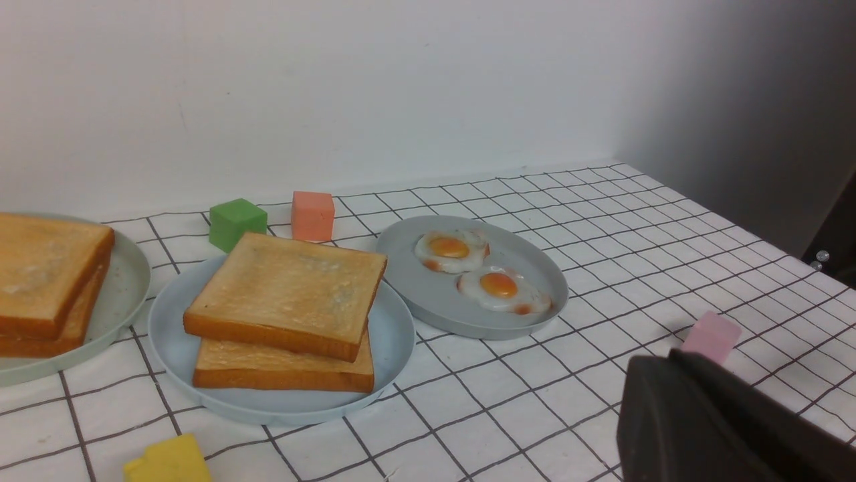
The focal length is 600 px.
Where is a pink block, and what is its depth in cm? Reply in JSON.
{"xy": [714, 333], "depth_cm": 55.6}
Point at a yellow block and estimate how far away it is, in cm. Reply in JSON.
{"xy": [170, 462], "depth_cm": 31.4}
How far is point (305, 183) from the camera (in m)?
0.668
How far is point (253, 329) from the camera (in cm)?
40.6
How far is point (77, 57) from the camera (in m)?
0.480
